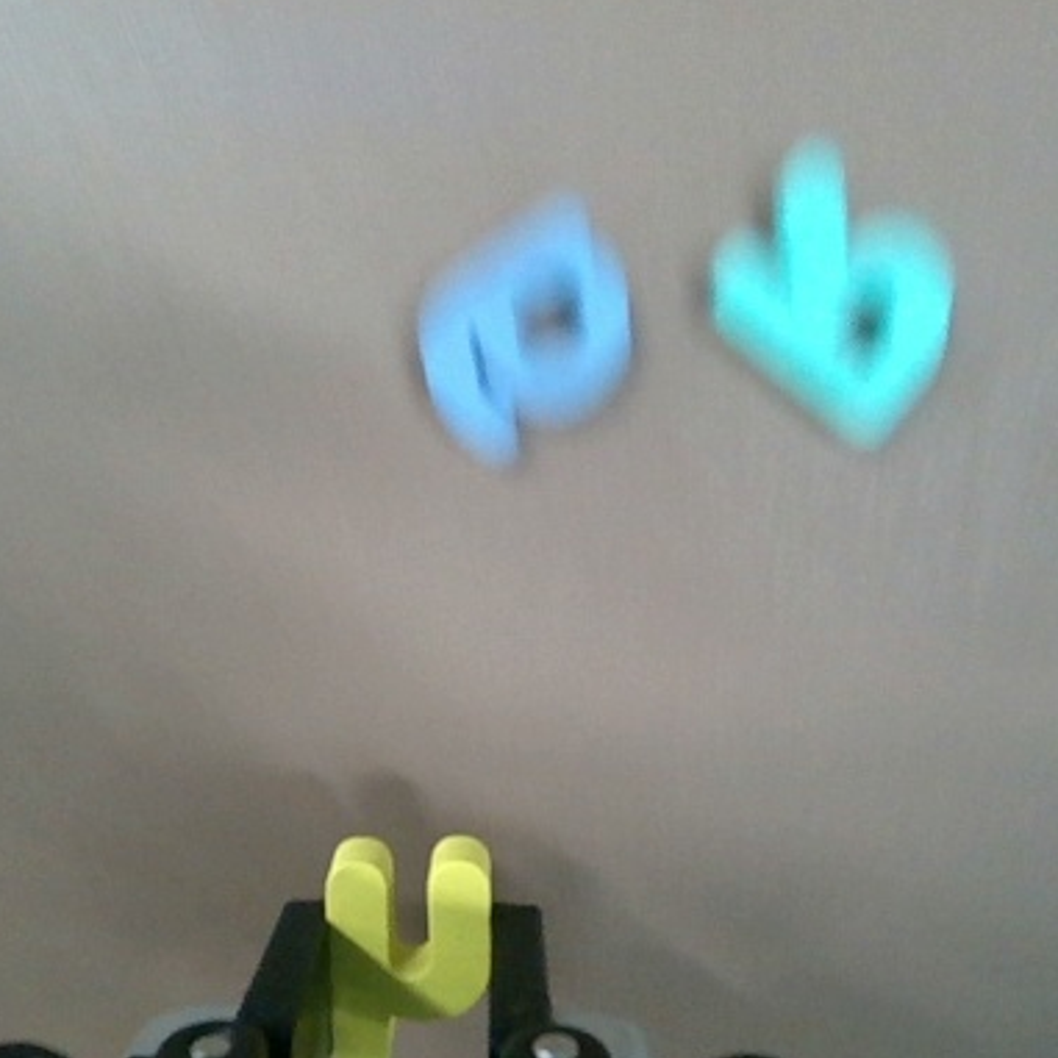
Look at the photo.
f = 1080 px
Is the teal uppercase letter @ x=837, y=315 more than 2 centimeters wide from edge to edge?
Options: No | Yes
Yes

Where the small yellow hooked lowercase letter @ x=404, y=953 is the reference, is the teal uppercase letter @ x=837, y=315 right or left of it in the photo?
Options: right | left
right

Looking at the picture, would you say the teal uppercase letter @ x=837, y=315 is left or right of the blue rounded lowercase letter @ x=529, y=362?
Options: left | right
right

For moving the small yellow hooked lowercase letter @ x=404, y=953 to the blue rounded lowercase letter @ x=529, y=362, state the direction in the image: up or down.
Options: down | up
up

